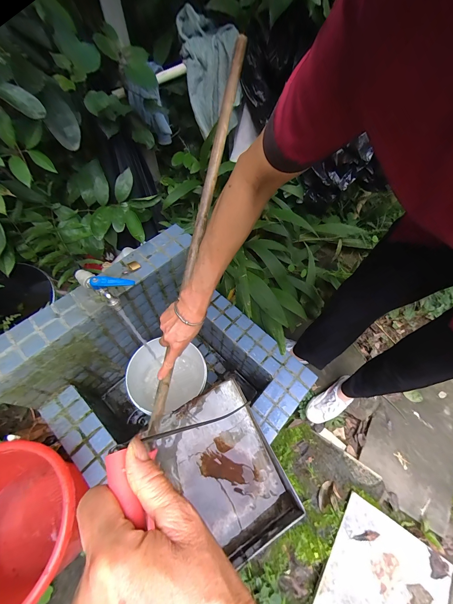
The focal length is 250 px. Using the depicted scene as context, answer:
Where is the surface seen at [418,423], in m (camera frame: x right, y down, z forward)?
(0.727, 0.462, 0.947)

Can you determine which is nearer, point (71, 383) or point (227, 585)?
point (227, 585)

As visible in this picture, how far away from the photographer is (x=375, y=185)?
2.496 ft

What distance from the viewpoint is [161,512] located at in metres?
0.138

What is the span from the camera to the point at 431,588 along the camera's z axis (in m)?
0.741

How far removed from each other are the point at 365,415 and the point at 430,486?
28.9 cm

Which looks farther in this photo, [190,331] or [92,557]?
[190,331]

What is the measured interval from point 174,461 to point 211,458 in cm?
9.1

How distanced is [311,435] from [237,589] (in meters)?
0.948

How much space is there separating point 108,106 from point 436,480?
1.489 metres

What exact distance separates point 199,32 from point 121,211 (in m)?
0.480

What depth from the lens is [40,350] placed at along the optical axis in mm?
545

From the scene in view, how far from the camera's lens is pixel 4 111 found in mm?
466

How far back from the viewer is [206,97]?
2.126 ft

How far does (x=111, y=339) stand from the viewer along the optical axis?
72.8 cm

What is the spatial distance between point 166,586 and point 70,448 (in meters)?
0.674

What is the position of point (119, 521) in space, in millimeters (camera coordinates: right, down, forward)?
(-55, 114, 130)

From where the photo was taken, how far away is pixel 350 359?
1060 millimetres

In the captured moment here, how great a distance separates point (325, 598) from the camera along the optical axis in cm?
72.2

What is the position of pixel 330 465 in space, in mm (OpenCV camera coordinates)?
(372, 587, 898)

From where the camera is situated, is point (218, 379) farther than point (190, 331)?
Yes

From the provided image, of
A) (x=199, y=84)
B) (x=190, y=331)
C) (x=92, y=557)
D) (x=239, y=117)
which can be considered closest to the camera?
(x=92, y=557)

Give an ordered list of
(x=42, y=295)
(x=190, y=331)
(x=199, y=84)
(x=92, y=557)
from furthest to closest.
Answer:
(x=42, y=295)
(x=199, y=84)
(x=190, y=331)
(x=92, y=557)
